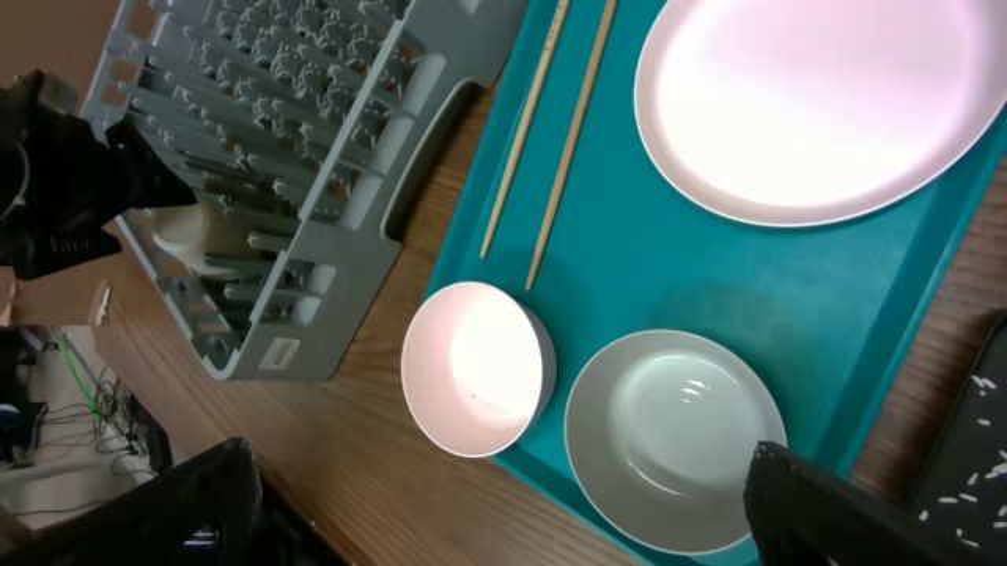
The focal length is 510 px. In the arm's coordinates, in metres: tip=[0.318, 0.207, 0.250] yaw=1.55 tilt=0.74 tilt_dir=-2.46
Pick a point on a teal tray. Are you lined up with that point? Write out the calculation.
Teal tray: at (809, 297)
Going straight down, the gripper lands at: (712, 380)
Error right in the image ≈ 0.054 m
Error up in the image ≈ 0.048 m
Image right, in the arm's axes = (cos(yaw), sin(yaw)) = (cos(1.55), sin(1.55)) = (0.021, 1.000)
Image up, in the arm's axes = (-sin(yaw), cos(yaw)) = (-1.000, 0.021)
Move = error right * image right + error up * image up = 0.054 * (0.021, 1.000) + 0.048 * (-1.000, 0.021) = (-0.047, 0.055) m
New position = tip + move = (0.318, 0.207) + (-0.047, 0.055) = (0.271, 0.262) m
Length of the move = sqrt((-0.047)^2 + 0.055^2) = 0.072 m
Lined up (within 0.02 m)? 0.072 >= 0.02, so no
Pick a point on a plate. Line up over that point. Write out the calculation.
Plate: at (815, 102)
Going straight down, the gripper lands at: (712, 380)
Error right in the image ≈ 0.064 m
Error up in the image ≈ 0.163 m
Image right, in the arm's axes = (cos(yaw), sin(yaw)) = (cos(1.55), sin(1.55)) = (0.021, 1.000)
Image up, in the arm's axes = (-sin(yaw), cos(yaw)) = (-1.000, 0.021)
Move = error right * image right + error up * image up = 0.064 * (0.021, 1.000) + 0.163 * (-1.000, 0.021) = (-0.162, 0.067) m
New position = tip + move = (0.318, 0.207) + (-0.162, 0.067) = (0.156, 0.274) m
Length of the move = sqrt((-0.162)^2 + 0.067^2) = 0.175 m
Lined up before moving (within 0.02 m)? 0.175 >= 0.02, so no
